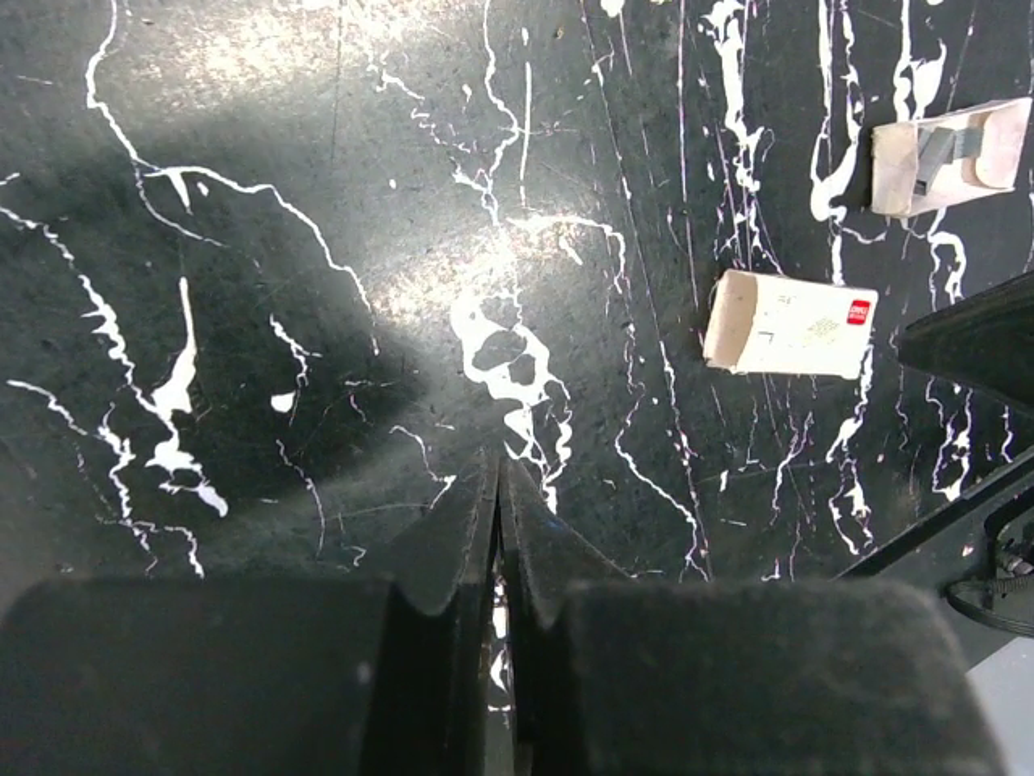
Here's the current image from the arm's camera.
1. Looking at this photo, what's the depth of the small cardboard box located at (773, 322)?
About 19.9 centimetres.
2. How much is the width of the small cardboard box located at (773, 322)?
It's about 3.0 centimetres across.
